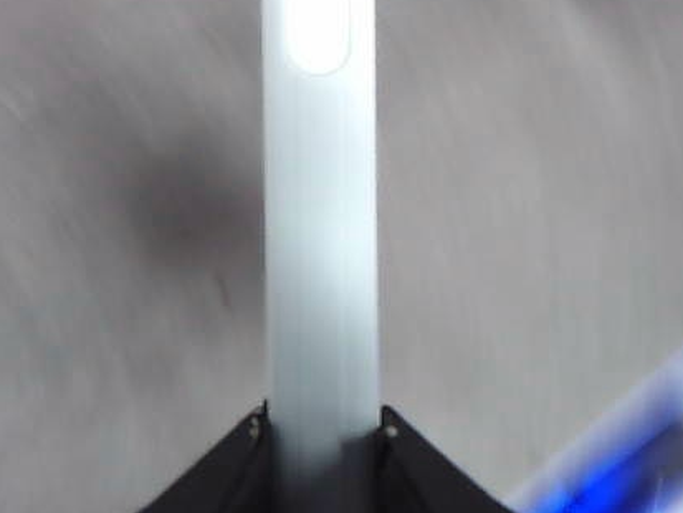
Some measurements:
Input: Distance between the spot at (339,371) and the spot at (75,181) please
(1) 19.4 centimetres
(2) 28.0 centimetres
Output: 2
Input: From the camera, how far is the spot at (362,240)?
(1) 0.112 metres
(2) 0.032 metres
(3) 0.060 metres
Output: 1
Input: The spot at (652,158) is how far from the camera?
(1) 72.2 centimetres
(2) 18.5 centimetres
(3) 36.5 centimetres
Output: 3
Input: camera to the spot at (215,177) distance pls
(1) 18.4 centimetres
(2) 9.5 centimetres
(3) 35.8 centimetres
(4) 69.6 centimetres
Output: 3
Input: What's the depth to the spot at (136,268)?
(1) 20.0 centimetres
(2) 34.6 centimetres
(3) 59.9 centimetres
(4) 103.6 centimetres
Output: 2
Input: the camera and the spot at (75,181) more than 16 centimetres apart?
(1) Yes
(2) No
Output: 1
